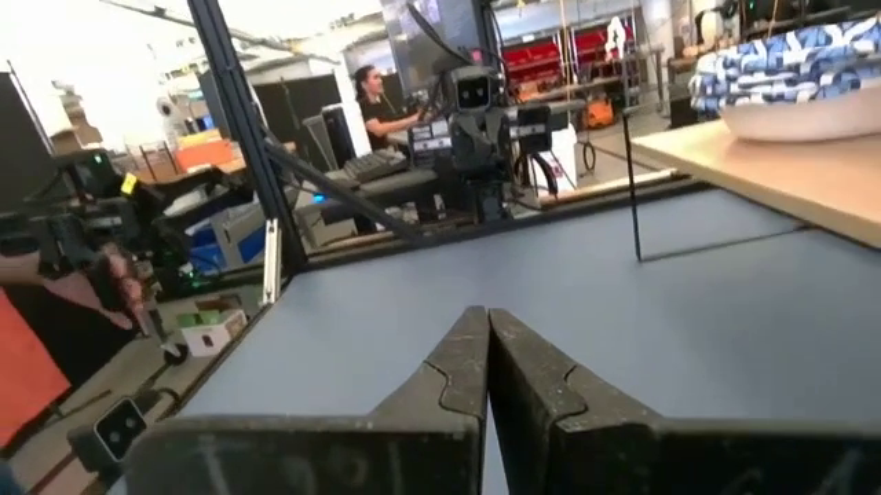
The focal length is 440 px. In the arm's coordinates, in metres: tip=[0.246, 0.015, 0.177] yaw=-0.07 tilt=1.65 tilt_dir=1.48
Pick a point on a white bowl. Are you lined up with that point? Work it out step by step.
White bowl: pixel (840, 117)
Where the gripper would land if lowered straight down: below the picture
Gap right in the picture ~ 0.275 m
Gap up in the picture ~ 0.227 m
Picture right, in the arm's axes = (cos(yaw), sin(yaw)) = (cos(-0.07), sin(-0.07)) = (0.998, -0.070)
Picture up, in the arm's axes = (-sin(yaw), cos(yaw)) = (0.070, 0.998)
Move = gap right * picture right + gap up * picture up = 0.275 * (0.998, -0.070) + 0.227 * (0.070, 0.998) = (0.290, 0.207) m
Goal = tip + move = (0.246, 0.015) + (0.290, 0.207) = (0.536, 0.222) m
Length of the move = sqrt(0.290**2 + 0.207**2) = 0.356 m
Lined up (within 0.02 m)? 0.356 >= 0.02, so no
